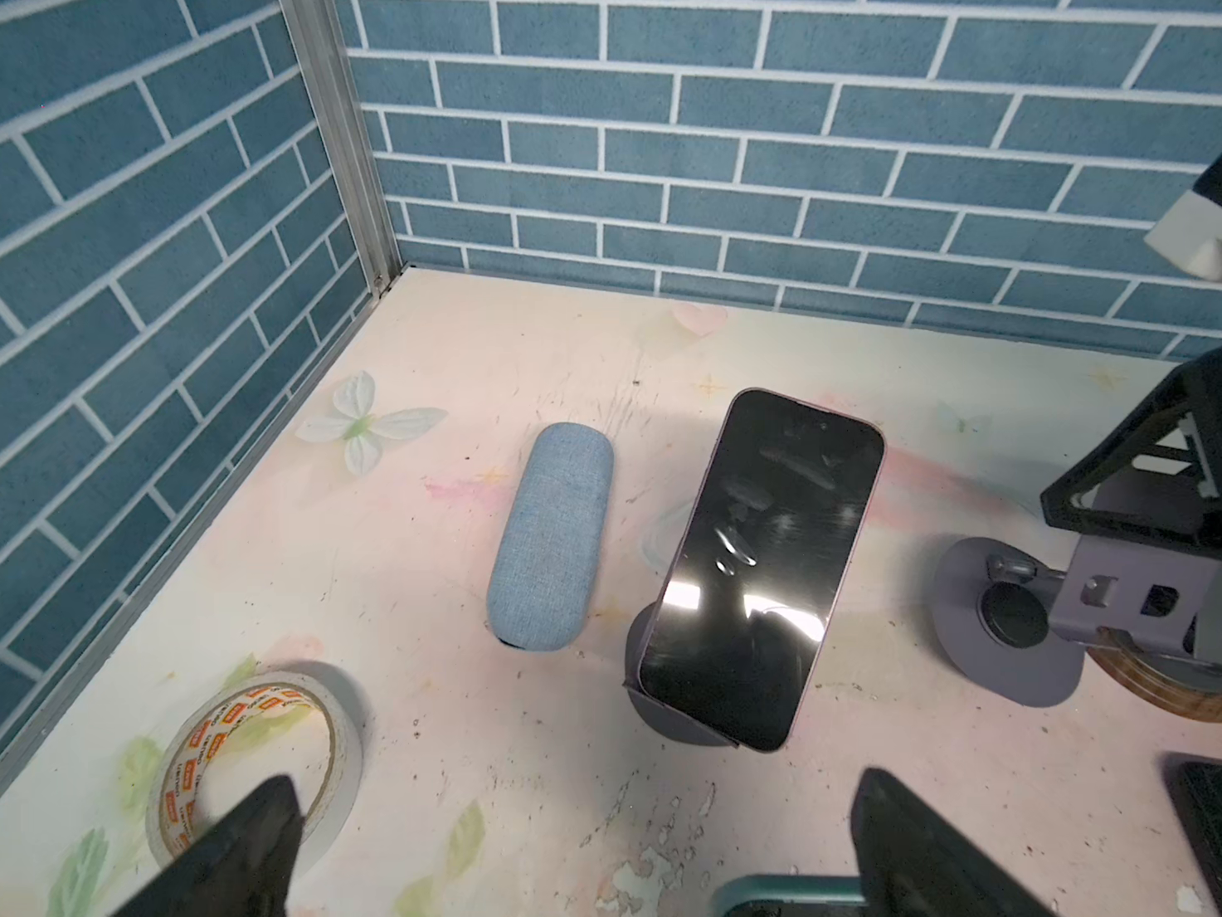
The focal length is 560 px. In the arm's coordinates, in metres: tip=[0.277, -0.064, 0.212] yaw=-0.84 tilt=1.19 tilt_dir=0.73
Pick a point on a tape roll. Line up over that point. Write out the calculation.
Tape roll: pixel (228, 718)
Where the gripper would land: below the picture
Gap right in the picture ≈ -0.180 m
Gap up in the picture ≈ 0.085 m
Picture right, in the arm's axes = (cos(yaw), sin(yaw)) = (cos(-0.84), sin(-0.84)) = (0.667, -0.745)
Picture up, in the arm's axes = (-sin(yaw), cos(yaw)) = (0.745, 0.667)
Move = gap right × picture right + gap up × picture up = -0.180 × (0.667, -0.745) + 0.085 × (0.745, 0.667) = (-0.057, 0.191) m
New position = tip + move = (0.277, -0.064) + (-0.057, 0.191) = (0.220, 0.127) m
Distance to move = √((-0.057)² + 0.191²) = 0.199 m
Lined up already (within 0.02 m)? 0.199 ≥ 0.02, so no
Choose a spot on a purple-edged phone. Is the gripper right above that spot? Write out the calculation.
Purple-edged phone: pixel (761, 566)
Where the gripper would land: below the picture
Gap right in the picture ≈ 0.090 m
Gap up in the picture ≈ 0.114 m
Picture right, in the arm's axes = (cos(yaw), sin(yaw)) = (cos(-0.84), sin(-0.84)) = (0.667, -0.745)
Picture up, in the arm's axes = (-sin(yaw), cos(yaw)) = (0.745, 0.667)
Move = gap right × picture right + gap up × picture up = 0.090 × (0.667, -0.745) + 0.114 × (0.745, 0.667) = (0.145, 0.009) m
New position = tip + move = (0.277, -0.064) + (0.145, 0.009) = (0.422, -0.055) m
Distance to move = √(0.145² + 0.009²) = 0.145 m
Lined up (within 0.02 m)? 0.145 ≥ 0.02, so no
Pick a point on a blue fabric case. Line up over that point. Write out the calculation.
Blue fabric case: pixel (553, 537)
Where the gripper would land: below the picture
Gap right in the picture ≈ -0.006 m
Gap up in the picture ≈ 0.175 m
Picture right, in the arm's axes = (cos(yaw), sin(yaw)) = (cos(-0.84), sin(-0.84)) = (0.667, -0.745)
Picture up, in the arm's axes = (-sin(yaw), cos(yaw)) = (0.745, 0.667)
Move = gap right × picture right + gap up × picture up = -0.006 × (0.667, -0.745) + 0.175 × (0.745, 0.667) = (0.126, 0.121) m
New position = tip + move = (0.277, -0.064) + (0.126, 0.121) = (0.403, 0.057) m
Distance to move = √(0.126² + 0.121²) = 0.175 m
Lined up already (within 0.02 m)? 0.175 ≥ 0.02, so no
